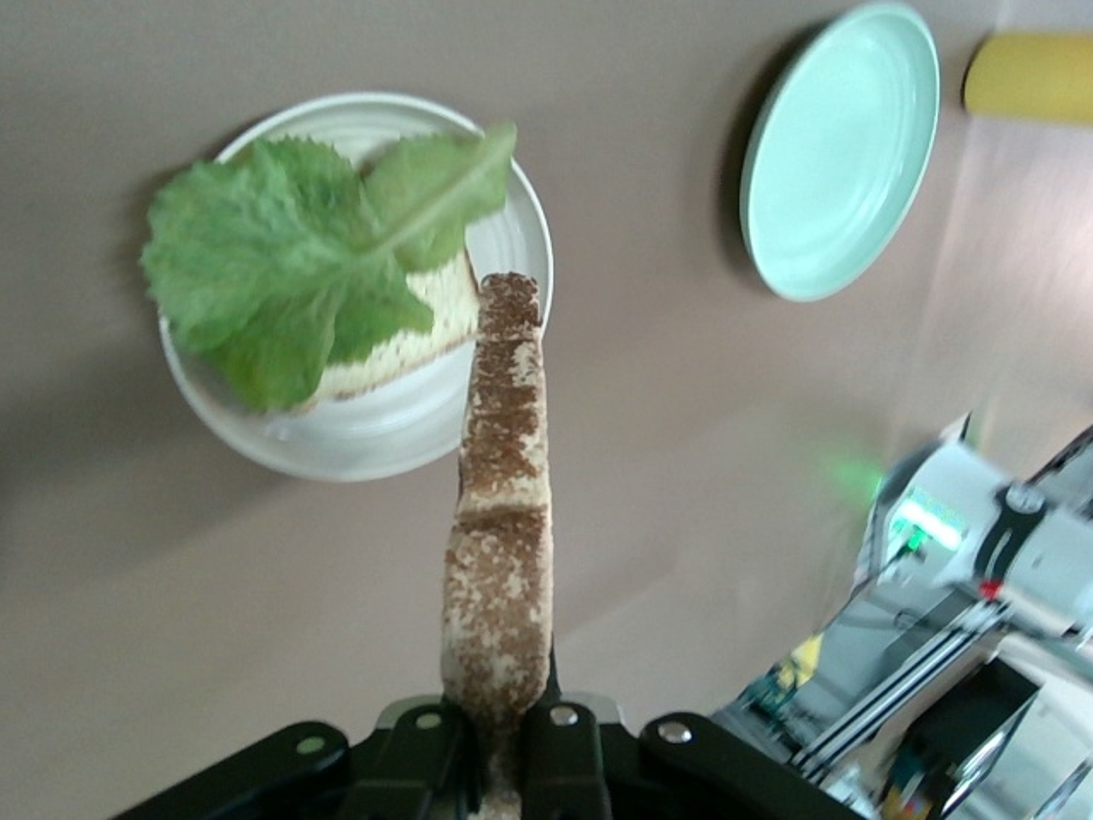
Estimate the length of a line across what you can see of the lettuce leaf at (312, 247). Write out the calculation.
Physical size ≈ 18.3 cm
Edge pixels: (169, 326), (517, 136)
Apparent size = √((517 − 169)² + (326 − 136)²) = 396 px
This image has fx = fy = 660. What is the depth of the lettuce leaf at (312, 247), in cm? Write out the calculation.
Distance from the camera = focal length × physical size / apparent size = 660 × 18.3 / 396 = 30.5 cm
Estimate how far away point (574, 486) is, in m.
0.511
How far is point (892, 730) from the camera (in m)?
1.530
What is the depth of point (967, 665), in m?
1.609
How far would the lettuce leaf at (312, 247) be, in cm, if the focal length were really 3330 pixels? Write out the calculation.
Distance from the camera = focal length × physical size / apparent size = 3330 × 18.3 / 396 = 153.9 cm
